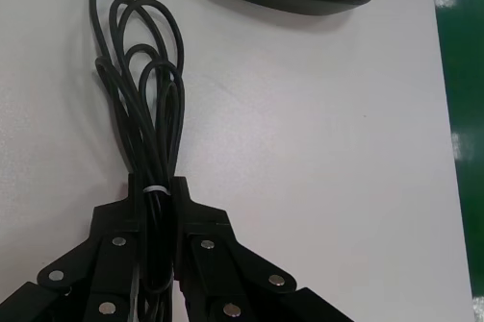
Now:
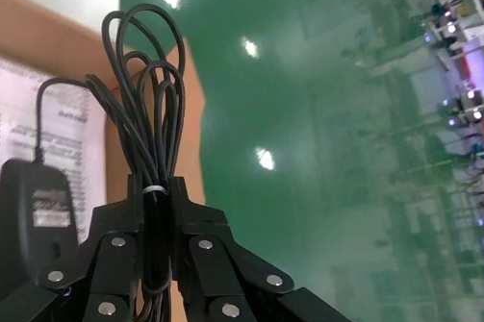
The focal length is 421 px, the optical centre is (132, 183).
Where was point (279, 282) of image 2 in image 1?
on the gripper
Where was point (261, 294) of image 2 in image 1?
on the gripper
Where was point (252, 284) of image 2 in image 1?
on the gripper
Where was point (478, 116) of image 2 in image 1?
out of view
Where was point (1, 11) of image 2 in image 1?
out of view
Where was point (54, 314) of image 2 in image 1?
on the gripper
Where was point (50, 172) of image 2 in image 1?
out of view
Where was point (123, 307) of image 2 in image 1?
on the gripper
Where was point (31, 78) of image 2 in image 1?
out of view
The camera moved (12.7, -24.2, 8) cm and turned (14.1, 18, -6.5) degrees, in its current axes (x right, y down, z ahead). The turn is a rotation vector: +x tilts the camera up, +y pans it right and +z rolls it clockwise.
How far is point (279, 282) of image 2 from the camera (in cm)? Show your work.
In image 1: it moves with the camera, so can't triangulate
Depth ≈ 10.0 cm
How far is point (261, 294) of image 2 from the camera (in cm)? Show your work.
In image 1: it moves with the camera, so can't triangulate
Depth ≈ 9.9 cm
